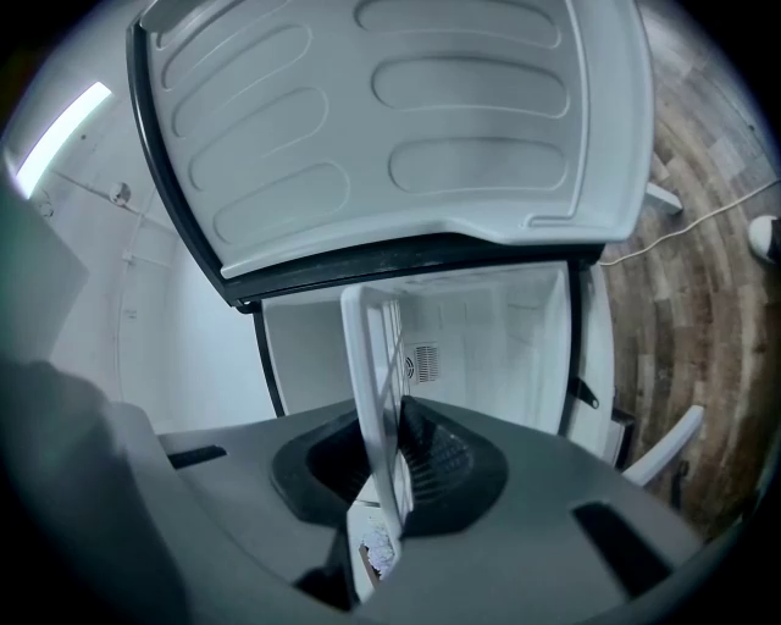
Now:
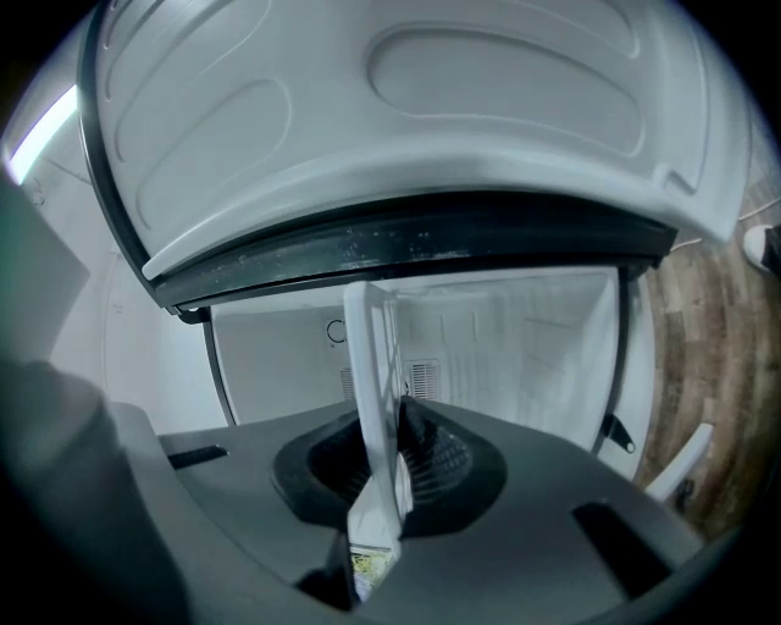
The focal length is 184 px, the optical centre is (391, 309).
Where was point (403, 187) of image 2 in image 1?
[408, 235]
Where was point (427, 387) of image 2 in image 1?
[429, 367]
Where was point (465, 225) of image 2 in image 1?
[438, 249]
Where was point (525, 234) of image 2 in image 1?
[471, 250]
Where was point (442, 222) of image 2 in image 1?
[427, 248]
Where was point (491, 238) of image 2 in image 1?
[452, 254]
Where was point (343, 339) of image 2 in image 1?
hidden
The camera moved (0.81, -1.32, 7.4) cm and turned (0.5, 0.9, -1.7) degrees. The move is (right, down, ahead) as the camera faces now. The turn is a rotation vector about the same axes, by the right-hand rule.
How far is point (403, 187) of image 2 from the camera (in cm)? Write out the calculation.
Match in image 1: (408, 235)
Lens distortion: too large to triangulate
Depth by eye ≈ 5.1 cm
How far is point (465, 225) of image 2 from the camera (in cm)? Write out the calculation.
Match in image 1: (438, 249)
Lens distortion: too large to triangulate
Depth by eye ≈ 6.1 cm
